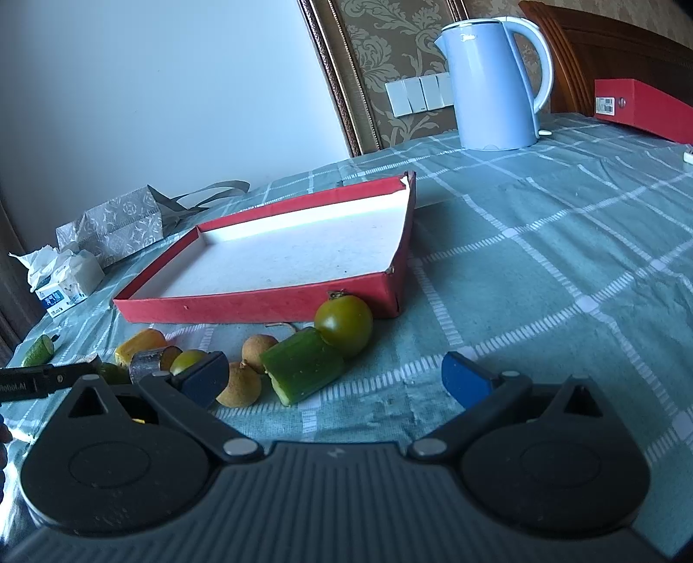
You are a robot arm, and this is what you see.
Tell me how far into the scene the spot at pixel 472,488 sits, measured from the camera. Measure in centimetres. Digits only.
4.3
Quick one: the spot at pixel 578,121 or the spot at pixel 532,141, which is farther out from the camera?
spot at pixel 578,121
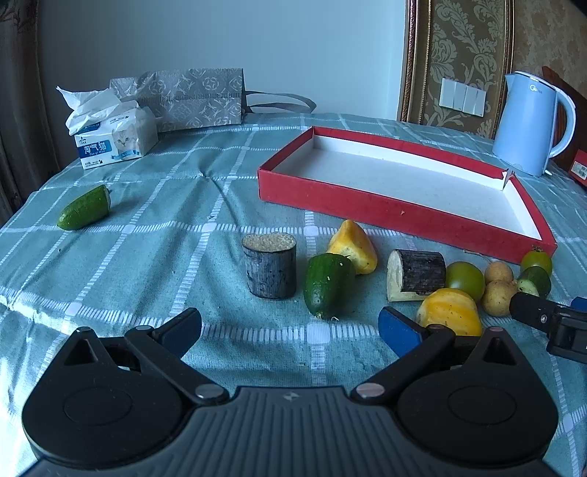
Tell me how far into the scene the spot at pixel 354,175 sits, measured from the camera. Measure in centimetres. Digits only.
32.6
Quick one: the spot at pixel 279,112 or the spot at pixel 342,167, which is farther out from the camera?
spot at pixel 279,112
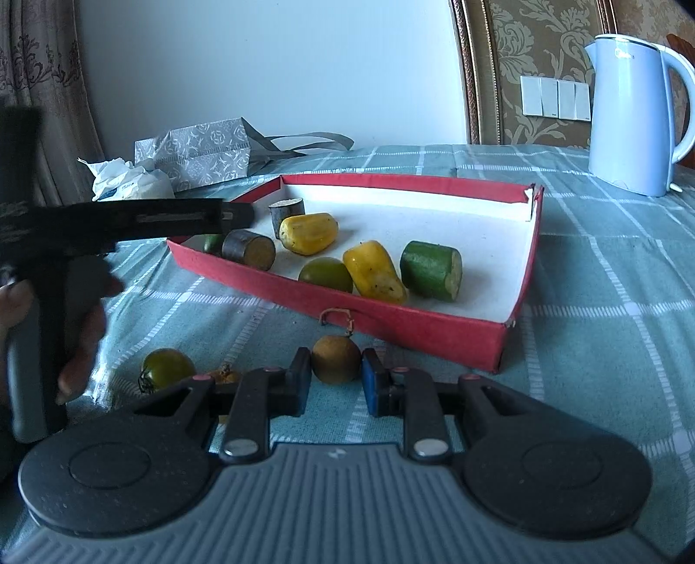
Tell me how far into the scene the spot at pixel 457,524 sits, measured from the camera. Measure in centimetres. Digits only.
3.6
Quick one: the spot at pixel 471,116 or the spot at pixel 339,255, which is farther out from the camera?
spot at pixel 471,116
